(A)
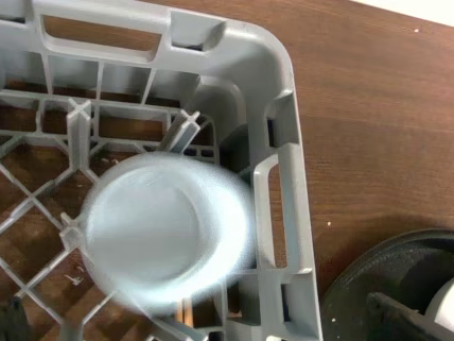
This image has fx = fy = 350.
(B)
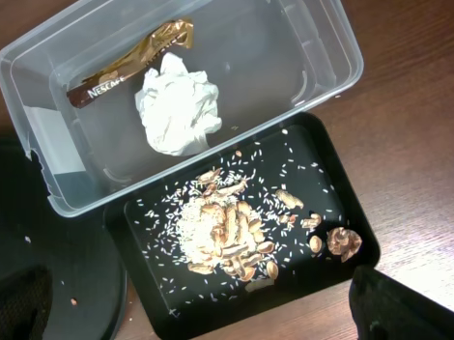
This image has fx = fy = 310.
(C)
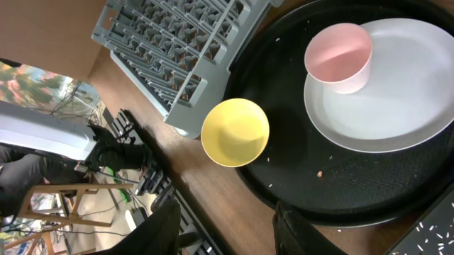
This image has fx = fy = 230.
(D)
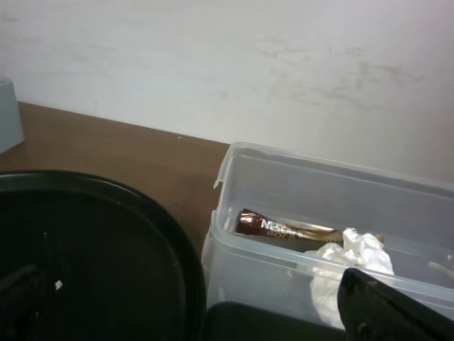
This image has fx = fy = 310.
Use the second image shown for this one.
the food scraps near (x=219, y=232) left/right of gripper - Right
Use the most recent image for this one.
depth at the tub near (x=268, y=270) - 21.9cm
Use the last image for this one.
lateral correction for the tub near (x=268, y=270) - Right
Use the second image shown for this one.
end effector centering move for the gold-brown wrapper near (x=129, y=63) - 8.5cm left and 2.7cm up
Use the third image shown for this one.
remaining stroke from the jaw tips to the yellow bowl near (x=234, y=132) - 32.5cm
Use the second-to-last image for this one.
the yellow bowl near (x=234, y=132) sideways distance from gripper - 1.6cm right
